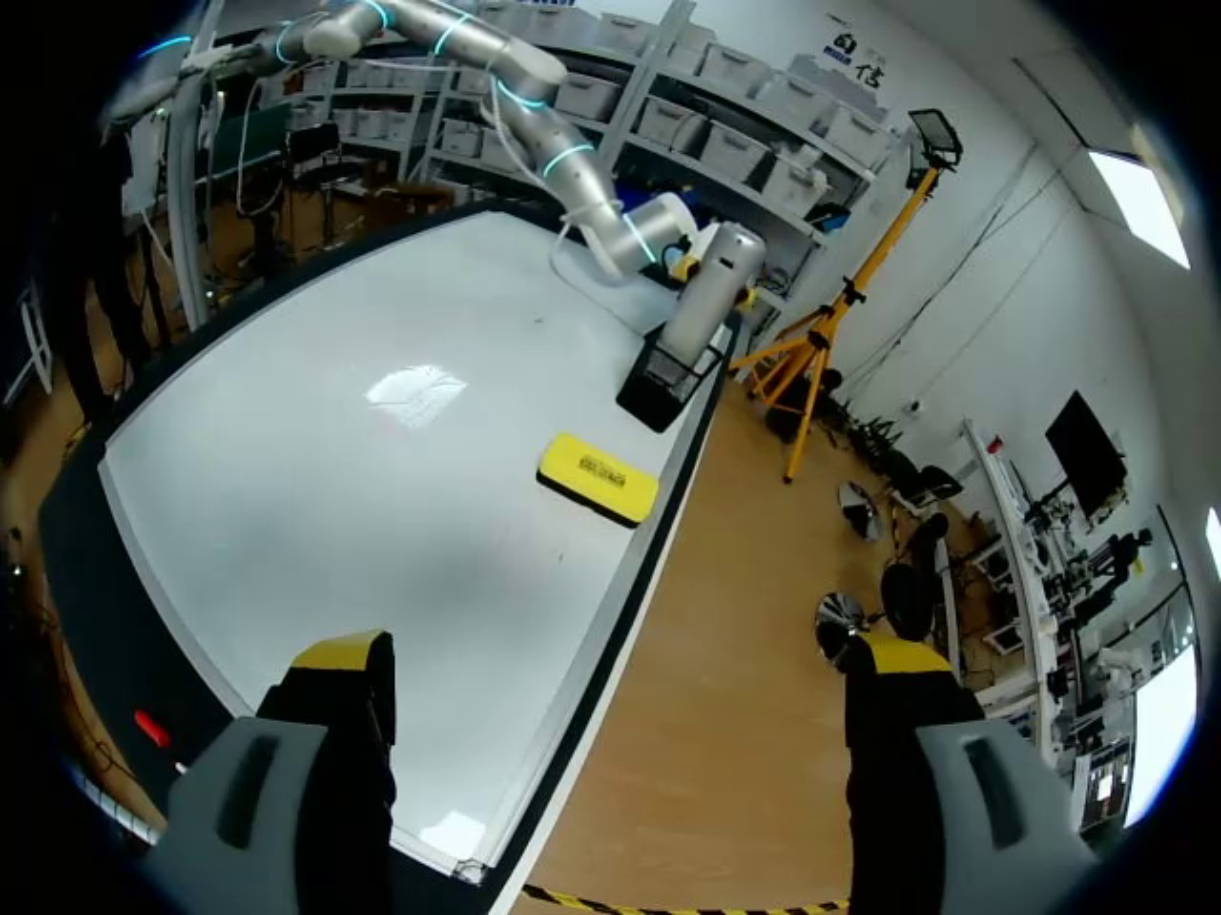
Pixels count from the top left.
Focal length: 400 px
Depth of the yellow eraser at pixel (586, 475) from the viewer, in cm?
I'd say 36.7 cm.
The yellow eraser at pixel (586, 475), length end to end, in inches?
About 4.4 in, I think.
